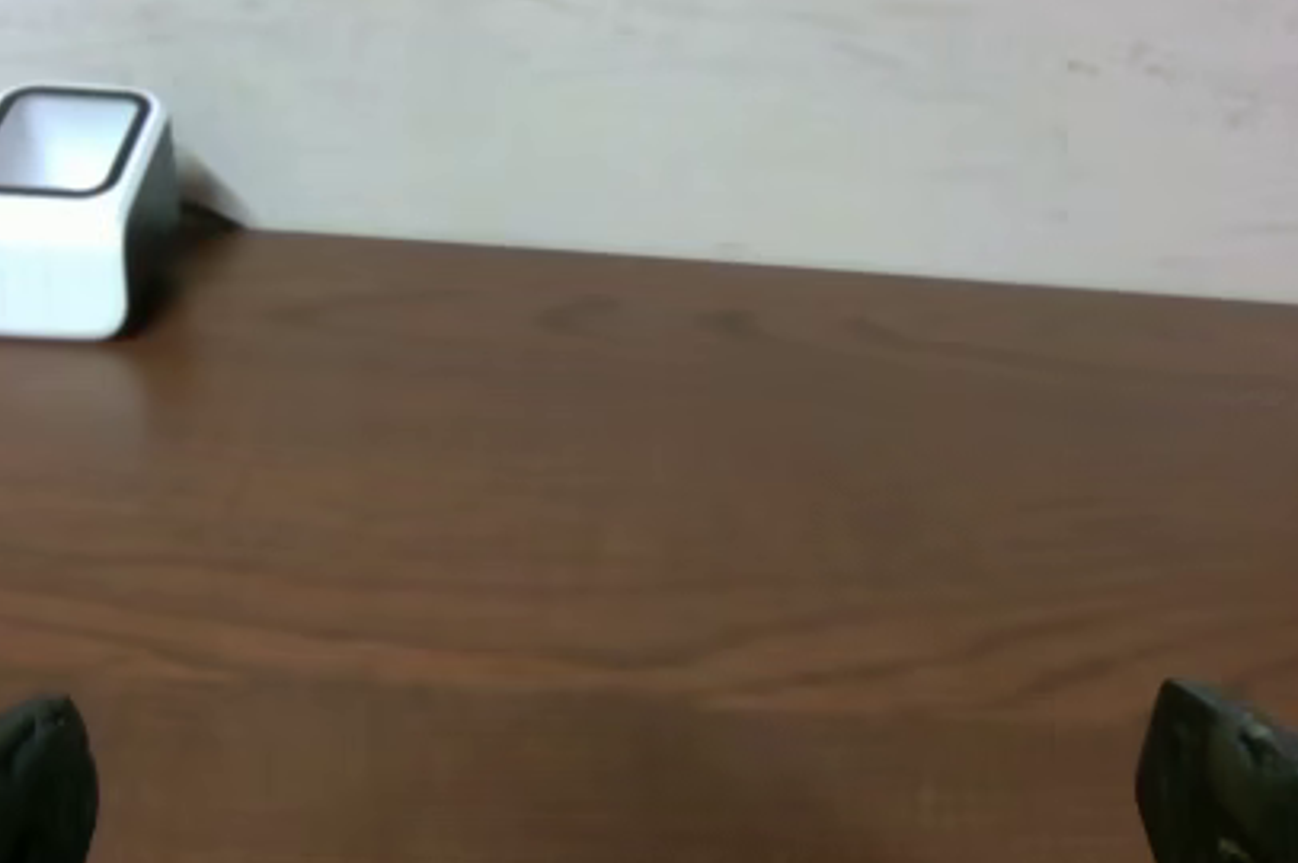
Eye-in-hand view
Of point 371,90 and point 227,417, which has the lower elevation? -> point 227,417
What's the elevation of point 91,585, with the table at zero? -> roughly 0 inches
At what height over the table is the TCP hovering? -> roughly 6 inches
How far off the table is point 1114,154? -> roughly 3 inches
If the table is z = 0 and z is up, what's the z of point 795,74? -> roughly 4 inches
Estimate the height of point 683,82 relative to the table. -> roughly 4 inches
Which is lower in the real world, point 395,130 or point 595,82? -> point 395,130
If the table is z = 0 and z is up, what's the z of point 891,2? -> roughly 6 inches
